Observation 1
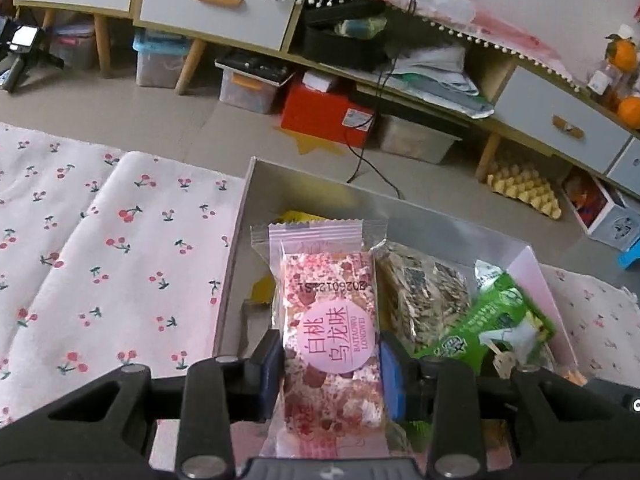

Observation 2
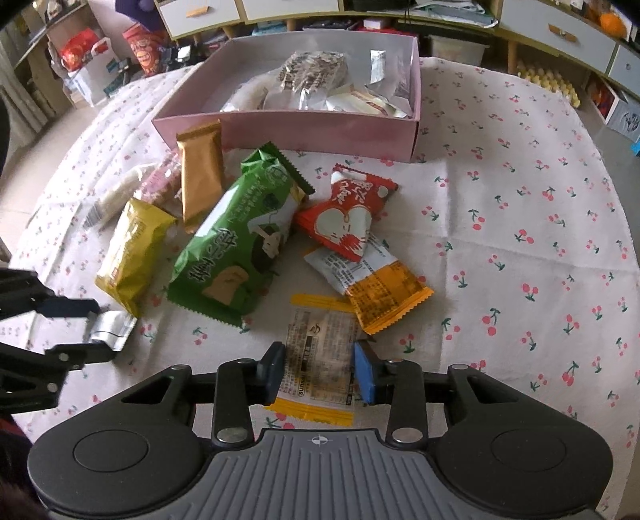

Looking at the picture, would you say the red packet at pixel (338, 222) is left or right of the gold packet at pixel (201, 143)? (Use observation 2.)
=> right
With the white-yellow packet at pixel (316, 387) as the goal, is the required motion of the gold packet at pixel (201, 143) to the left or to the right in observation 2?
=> right
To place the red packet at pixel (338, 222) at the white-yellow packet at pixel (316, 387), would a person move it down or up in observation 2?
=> down
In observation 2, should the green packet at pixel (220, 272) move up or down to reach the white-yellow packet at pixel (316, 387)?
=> down
